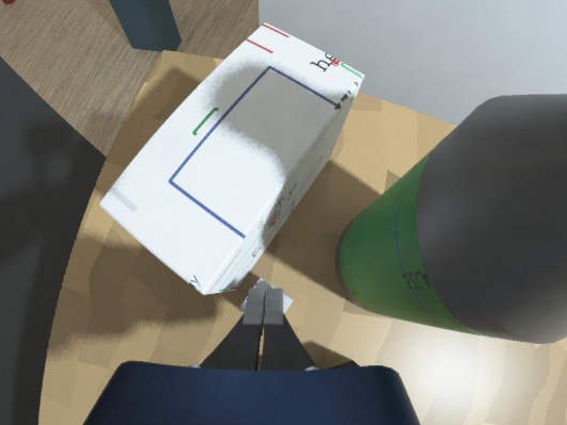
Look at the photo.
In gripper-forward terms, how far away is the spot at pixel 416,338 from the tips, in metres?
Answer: 0.011 m
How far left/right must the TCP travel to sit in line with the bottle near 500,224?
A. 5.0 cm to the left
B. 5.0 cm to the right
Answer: B
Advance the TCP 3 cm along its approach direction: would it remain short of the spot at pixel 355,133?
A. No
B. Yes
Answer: B
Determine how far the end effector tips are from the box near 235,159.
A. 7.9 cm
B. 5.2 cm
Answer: A
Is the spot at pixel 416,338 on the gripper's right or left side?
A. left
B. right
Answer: B
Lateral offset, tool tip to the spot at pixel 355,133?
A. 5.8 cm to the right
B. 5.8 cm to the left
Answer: A
